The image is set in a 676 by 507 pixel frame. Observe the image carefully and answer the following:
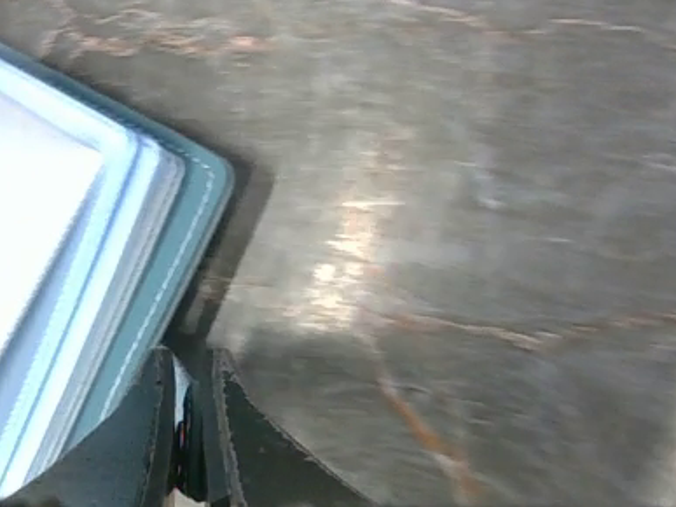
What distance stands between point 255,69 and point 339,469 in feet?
0.286

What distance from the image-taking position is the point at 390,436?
15.4cm

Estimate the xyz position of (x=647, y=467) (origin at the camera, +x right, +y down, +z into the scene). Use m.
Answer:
(0.052, 0.037, 0.139)

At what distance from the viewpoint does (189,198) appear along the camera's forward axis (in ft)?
0.514

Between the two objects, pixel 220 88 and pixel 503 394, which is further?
pixel 220 88

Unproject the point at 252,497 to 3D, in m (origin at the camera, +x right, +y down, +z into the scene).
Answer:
(-0.009, 0.025, 0.076)

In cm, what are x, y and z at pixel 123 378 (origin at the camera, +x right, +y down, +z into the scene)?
(-4.8, 2.8, 16.2)

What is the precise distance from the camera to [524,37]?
0.147 metres

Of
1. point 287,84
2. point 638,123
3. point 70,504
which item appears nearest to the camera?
point 70,504

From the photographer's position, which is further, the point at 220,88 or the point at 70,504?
the point at 220,88

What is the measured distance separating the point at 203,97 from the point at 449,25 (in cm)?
5.5

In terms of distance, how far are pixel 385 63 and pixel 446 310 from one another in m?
0.050

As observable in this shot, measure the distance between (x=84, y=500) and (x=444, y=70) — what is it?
0.109 m

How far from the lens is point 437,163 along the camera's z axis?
0.152m

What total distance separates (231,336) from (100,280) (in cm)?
3.2

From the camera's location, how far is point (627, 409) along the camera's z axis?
0.461 feet

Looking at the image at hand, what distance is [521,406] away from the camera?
146 millimetres

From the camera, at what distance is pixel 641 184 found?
0.141 metres

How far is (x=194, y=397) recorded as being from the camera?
112 millimetres

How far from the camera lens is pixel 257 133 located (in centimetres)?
16.5

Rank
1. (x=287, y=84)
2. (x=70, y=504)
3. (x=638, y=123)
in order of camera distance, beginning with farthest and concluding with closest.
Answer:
(x=287, y=84) > (x=638, y=123) > (x=70, y=504)

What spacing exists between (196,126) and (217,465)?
10.1cm
